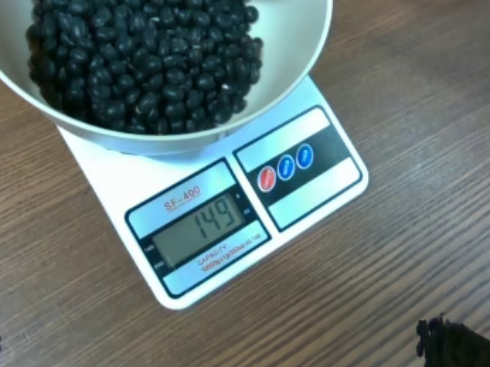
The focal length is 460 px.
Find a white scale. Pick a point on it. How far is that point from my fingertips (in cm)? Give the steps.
Where the fingertips would meet: pixel (216, 342), depth ≈ 9.5 cm
White scale: pixel (208, 206), depth ≈ 26.6 cm
Ahead = object depth - fingertip depth = 26.6 - 9.5 = 17.1 cm
Right of the fingertips ≈ -0.6 cm
Down from the fingertips ≈ -1.8 cm
Straight-line distance = sqrt(ahead^2 + right^2 + down^2) = sqrt(17.1^2 + (-0.6)^2 + (-1.8)^2) = 17.2 cm
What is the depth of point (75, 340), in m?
0.252
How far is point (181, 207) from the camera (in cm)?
26.2
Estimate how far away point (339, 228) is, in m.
0.295
